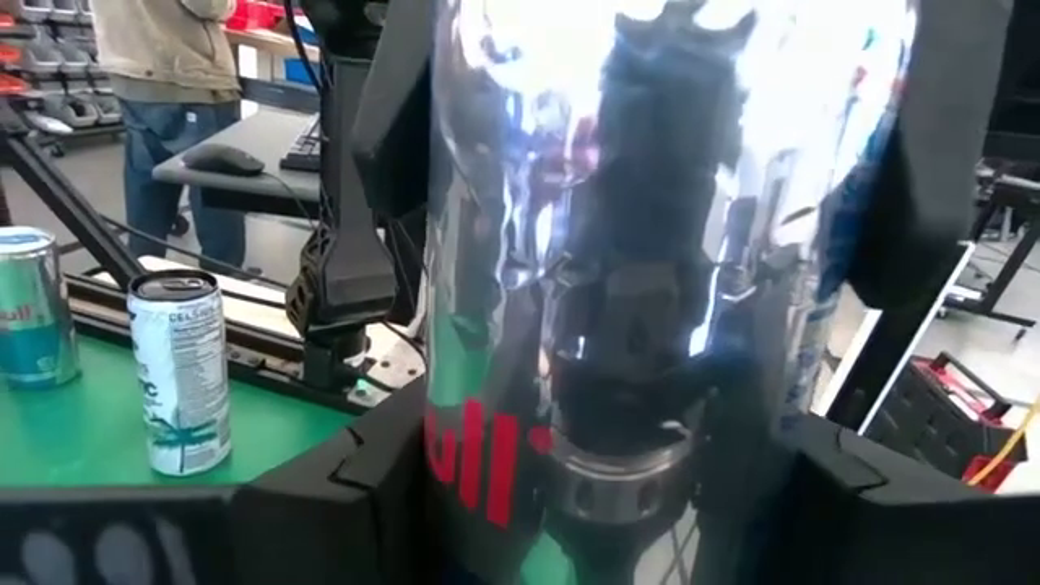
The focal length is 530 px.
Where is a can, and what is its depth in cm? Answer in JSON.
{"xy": [174, 309], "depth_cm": 35.0}
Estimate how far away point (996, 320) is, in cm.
386.6
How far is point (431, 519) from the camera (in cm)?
7.6
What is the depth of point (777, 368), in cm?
6.1
